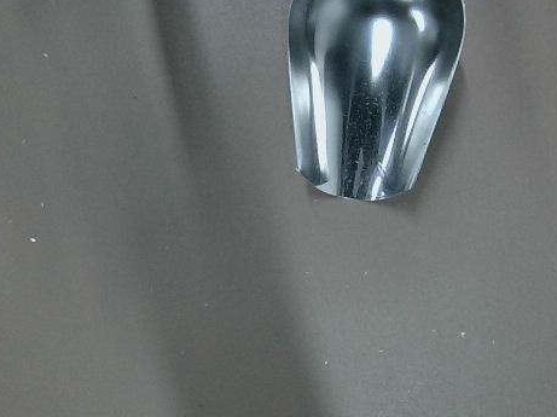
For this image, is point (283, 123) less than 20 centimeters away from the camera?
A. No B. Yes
A.
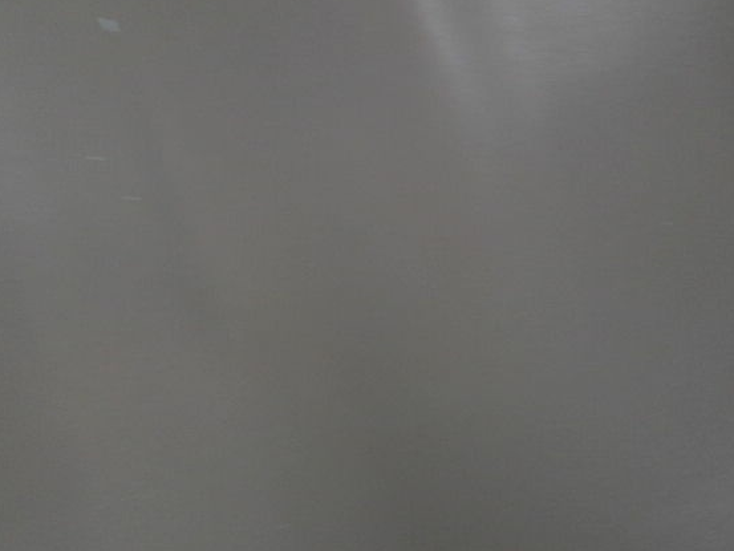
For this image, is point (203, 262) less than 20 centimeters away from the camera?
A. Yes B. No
B.
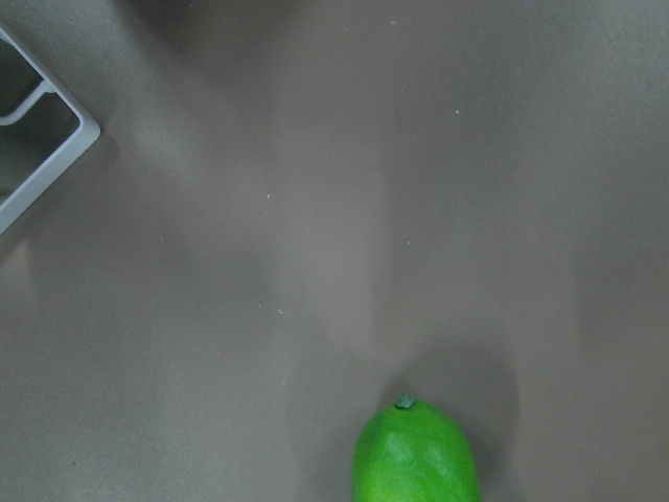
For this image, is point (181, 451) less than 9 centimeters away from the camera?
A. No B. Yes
A.
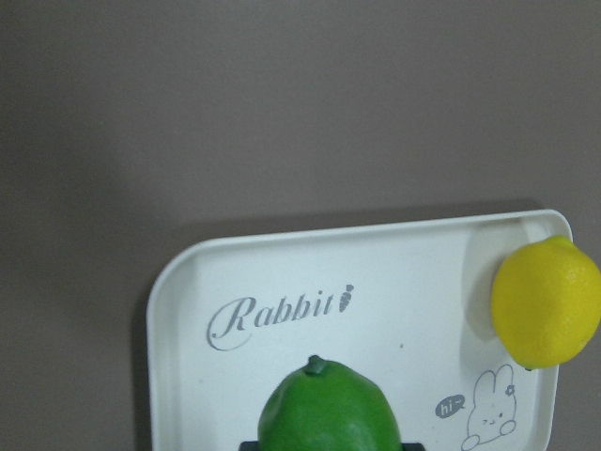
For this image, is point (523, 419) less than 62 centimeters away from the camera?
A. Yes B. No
A.
